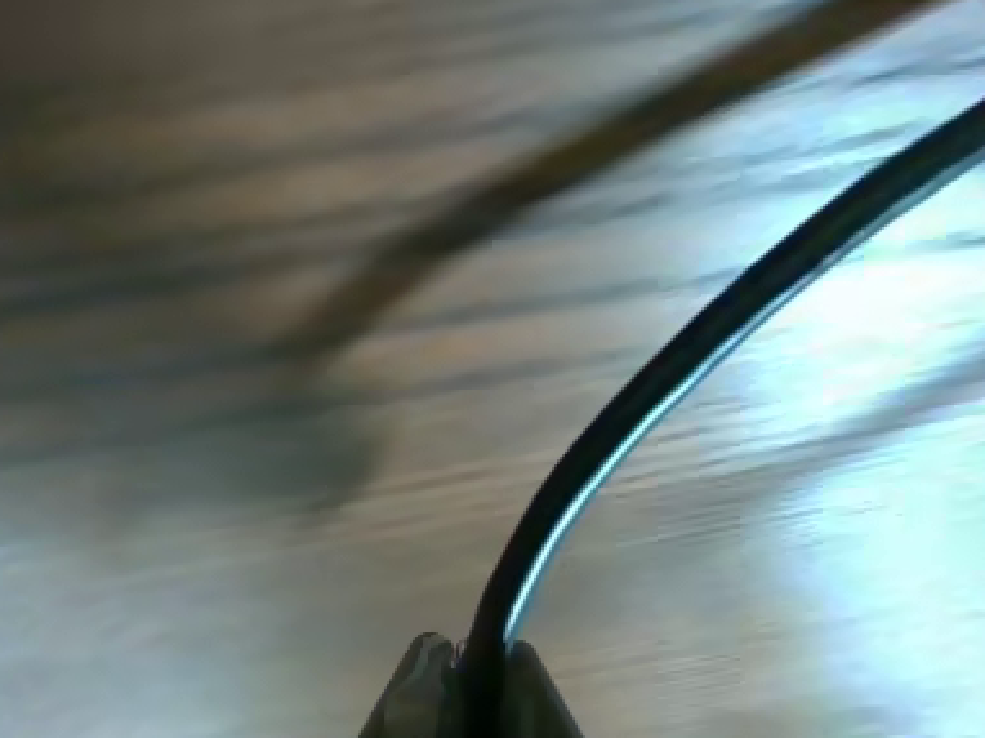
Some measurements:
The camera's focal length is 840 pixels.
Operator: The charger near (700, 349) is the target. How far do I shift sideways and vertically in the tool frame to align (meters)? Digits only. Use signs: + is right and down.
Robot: (0.023, -0.036)
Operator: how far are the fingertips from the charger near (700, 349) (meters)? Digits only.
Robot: 0.044
